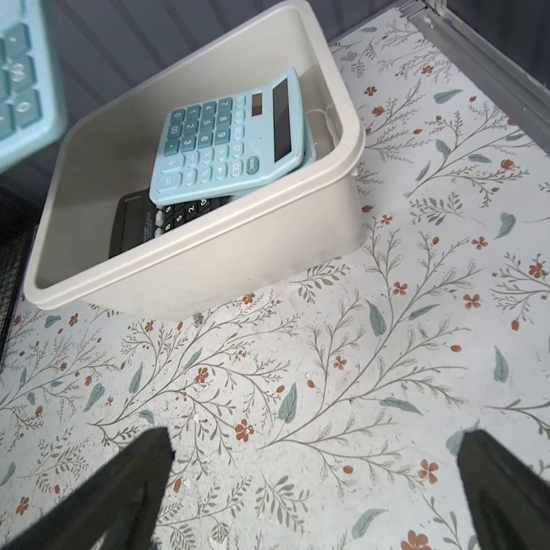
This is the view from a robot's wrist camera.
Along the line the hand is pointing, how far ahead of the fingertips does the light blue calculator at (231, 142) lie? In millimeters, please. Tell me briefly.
243mm forward.
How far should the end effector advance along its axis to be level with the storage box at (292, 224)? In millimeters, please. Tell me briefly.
168mm from the fingertips.
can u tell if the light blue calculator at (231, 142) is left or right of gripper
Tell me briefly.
Confirmed: left.
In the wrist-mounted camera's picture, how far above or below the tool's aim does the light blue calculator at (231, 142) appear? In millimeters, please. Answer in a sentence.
It's 58mm up.
